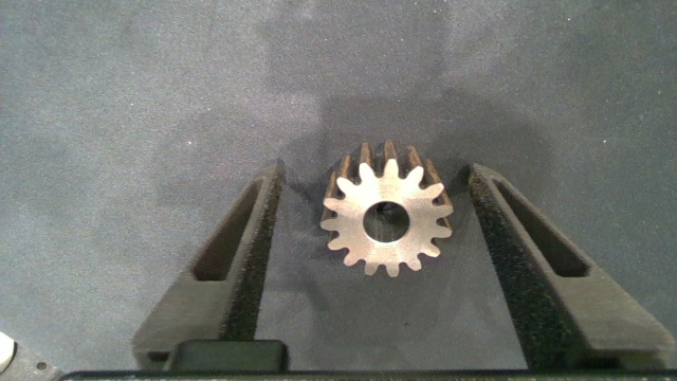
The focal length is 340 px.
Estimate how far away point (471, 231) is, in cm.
13.5
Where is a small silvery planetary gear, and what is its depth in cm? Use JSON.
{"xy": [367, 225], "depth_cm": 11.9}
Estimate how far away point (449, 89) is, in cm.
11.6
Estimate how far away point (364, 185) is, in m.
0.105
